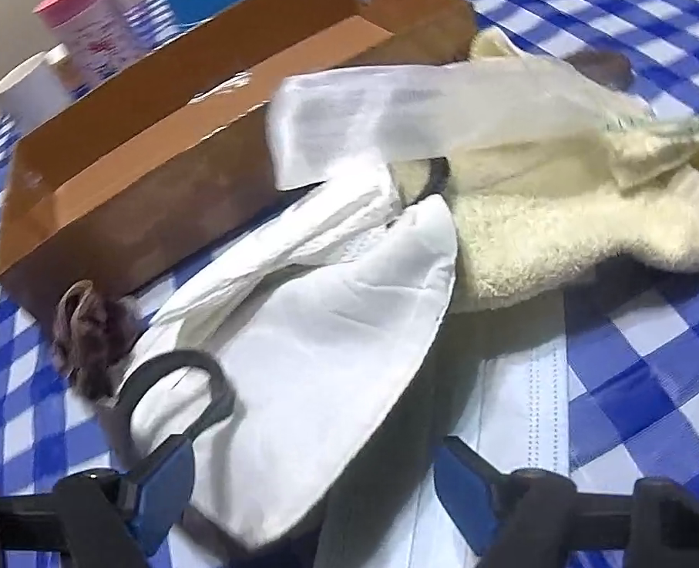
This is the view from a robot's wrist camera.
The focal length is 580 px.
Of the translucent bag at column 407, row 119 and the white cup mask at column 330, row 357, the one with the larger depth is the translucent bag.
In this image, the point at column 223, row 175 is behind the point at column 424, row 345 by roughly thirteen centimetres.
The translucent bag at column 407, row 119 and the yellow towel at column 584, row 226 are nine centimetres apart.
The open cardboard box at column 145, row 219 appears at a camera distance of thirty-one centimetres.
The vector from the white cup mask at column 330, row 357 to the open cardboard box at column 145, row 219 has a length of seventeen centimetres.
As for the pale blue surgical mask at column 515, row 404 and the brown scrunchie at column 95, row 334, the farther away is the brown scrunchie.
